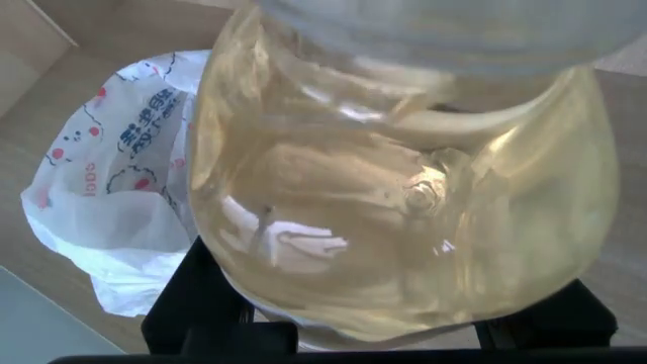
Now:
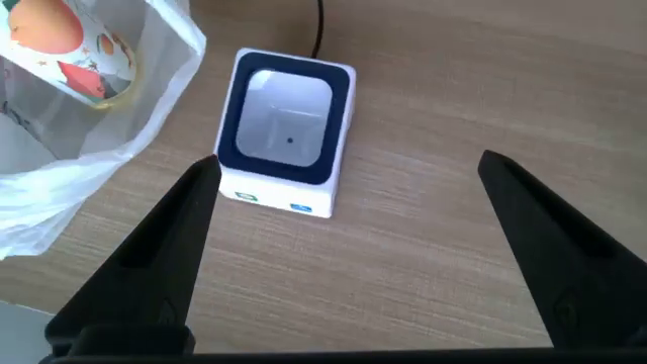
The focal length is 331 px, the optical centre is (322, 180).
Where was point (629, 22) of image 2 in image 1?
out of view
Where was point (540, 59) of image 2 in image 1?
out of view
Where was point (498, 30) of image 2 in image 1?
[622, 172]
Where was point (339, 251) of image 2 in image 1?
out of view
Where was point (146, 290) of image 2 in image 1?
on the gripper
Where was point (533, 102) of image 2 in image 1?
out of view
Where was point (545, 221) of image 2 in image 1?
on the gripper
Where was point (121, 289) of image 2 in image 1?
on the gripper
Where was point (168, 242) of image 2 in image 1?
on the gripper
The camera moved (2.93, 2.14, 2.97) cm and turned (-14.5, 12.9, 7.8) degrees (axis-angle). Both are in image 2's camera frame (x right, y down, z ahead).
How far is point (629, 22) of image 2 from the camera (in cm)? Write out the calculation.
In image 1: out of view, so can't triangulate
Depth ≈ 33.2 cm
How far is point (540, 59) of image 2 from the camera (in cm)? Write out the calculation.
In image 1: out of view, so can't triangulate
Depth ≈ 32.3 cm
